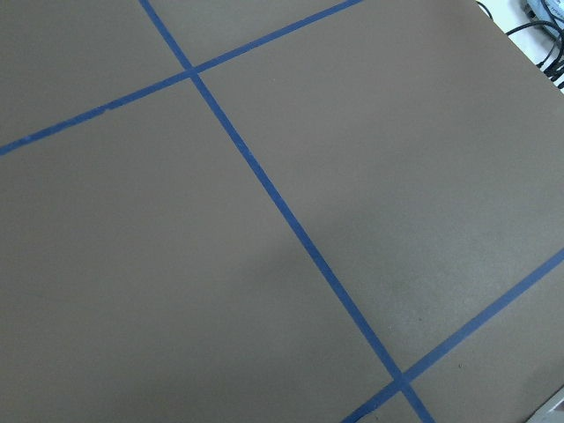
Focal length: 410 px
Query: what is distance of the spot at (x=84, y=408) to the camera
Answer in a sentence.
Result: From the lens, the spot at (x=84, y=408) is about 0.337 meters away.
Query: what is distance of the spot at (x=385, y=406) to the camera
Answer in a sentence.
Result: From the lens, the spot at (x=385, y=406) is about 0.365 meters away.
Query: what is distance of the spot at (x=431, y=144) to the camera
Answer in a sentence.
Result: From the lens, the spot at (x=431, y=144) is about 0.471 meters away.
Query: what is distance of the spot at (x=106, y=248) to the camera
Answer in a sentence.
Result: From the lens, the spot at (x=106, y=248) is about 0.386 meters away.
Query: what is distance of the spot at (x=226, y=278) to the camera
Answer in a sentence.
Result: From the lens, the spot at (x=226, y=278) is about 0.389 meters away.
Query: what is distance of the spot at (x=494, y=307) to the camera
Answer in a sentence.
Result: From the lens, the spot at (x=494, y=307) is about 0.411 meters away.
